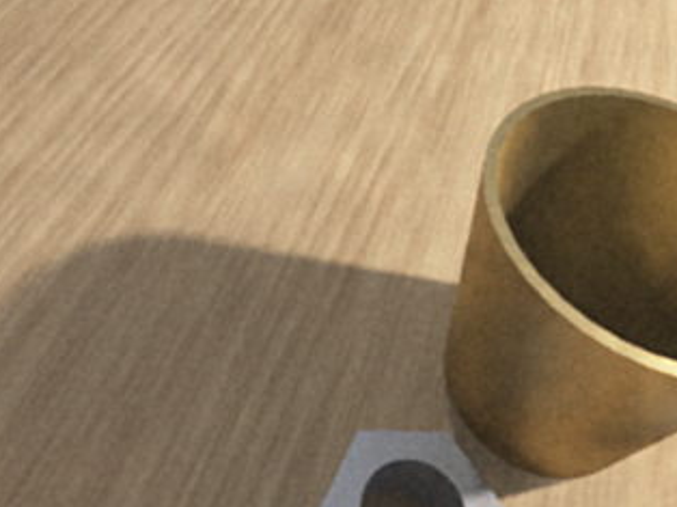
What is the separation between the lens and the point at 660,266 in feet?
0.76

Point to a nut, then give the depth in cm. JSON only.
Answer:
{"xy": [443, 497], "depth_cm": 20.8}

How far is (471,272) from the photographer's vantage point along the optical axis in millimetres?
197

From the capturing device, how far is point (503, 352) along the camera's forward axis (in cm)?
19.2

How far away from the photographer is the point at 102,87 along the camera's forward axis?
28.3 cm

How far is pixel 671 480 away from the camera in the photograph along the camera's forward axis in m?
0.23

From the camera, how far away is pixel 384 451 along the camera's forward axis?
203 millimetres

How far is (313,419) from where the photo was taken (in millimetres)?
227

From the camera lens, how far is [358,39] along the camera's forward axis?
1.060 ft

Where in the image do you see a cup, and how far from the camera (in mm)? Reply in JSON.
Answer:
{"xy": [641, 268], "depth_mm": 236}
